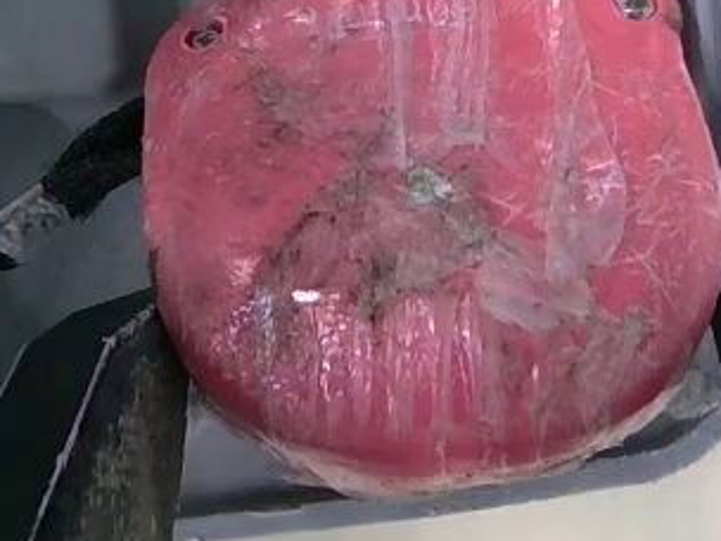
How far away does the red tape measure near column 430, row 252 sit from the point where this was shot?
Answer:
Somewhere near 0.085 m.
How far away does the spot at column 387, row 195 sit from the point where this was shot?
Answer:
Somewhere near 0.087 m.
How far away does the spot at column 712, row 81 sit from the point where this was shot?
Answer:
Somewhere near 0.100 m.
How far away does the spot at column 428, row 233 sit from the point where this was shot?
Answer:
Somewhere near 0.085 m.
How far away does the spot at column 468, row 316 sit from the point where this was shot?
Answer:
Somewhere near 0.083 m.
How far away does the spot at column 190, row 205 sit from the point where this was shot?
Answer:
Somewhere near 0.089 m.
